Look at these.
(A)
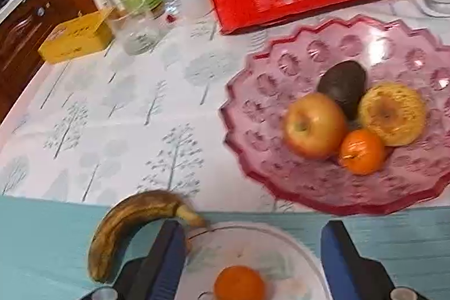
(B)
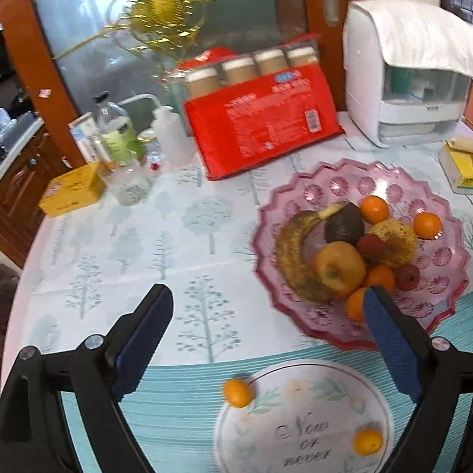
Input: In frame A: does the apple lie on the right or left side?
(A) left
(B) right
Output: (B)
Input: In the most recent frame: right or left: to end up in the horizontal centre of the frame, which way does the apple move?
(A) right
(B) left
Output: (B)
